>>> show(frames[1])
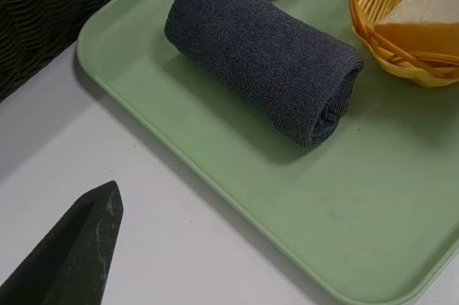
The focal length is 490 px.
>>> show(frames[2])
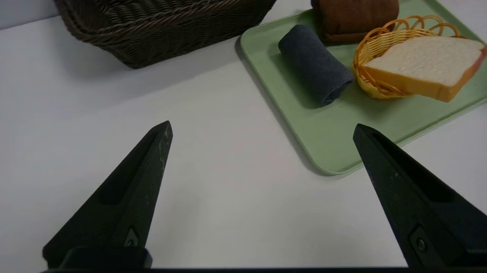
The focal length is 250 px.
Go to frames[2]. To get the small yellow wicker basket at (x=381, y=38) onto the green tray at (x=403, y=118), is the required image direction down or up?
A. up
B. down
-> B.
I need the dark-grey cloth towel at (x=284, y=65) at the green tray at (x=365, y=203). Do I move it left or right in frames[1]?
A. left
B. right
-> B.
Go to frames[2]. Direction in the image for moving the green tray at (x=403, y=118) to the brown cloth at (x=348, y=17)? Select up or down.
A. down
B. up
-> B.
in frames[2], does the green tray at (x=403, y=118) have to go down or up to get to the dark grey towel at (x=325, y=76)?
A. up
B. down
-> A.
